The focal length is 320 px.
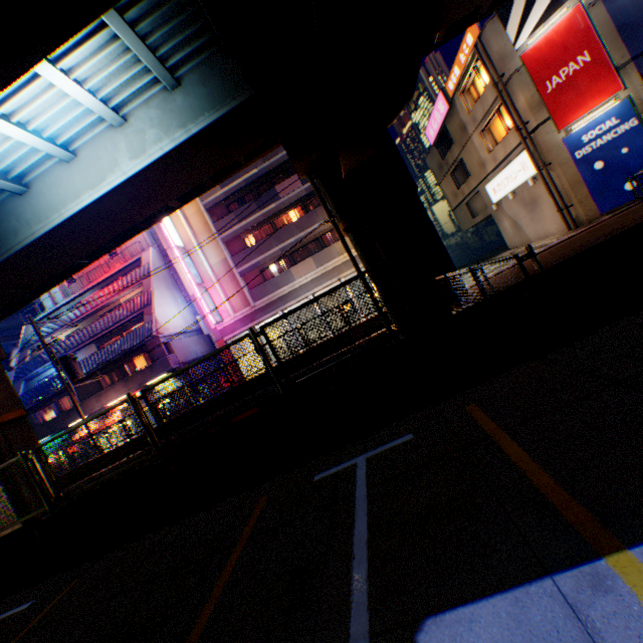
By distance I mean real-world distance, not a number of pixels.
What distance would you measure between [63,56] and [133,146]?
2106mm

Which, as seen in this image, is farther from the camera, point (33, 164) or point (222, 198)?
point (222, 198)

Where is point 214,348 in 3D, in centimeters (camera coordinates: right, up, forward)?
(-1152, -287, 3462)

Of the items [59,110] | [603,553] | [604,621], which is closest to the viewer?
[604,621]

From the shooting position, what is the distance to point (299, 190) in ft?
83.9

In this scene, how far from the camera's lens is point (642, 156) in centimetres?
1459

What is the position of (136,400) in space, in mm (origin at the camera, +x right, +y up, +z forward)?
(-3209, -1366, 5566)

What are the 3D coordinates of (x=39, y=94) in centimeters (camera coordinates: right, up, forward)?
(-635, 510, 724)

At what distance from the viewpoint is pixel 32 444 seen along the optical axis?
16.5 metres

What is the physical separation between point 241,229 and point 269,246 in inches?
109

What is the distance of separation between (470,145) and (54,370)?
42.8 meters

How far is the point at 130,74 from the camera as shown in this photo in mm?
7727

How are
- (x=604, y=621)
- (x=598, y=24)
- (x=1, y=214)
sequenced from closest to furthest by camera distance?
(x=604, y=621)
(x=1, y=214)
(x=598, y=24)

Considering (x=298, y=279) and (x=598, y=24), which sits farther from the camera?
(x=298, y=279)

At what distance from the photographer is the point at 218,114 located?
27.2 ft

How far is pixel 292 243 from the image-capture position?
85.1 ft

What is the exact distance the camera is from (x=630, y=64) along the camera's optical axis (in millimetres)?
13898

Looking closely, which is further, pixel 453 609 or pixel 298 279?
pixel 298 279

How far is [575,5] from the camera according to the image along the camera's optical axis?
14336 millimetres

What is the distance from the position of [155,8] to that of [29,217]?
6.53 m

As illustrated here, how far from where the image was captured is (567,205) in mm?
17594

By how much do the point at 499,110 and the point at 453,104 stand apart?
4.53 m

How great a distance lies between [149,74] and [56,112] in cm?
235
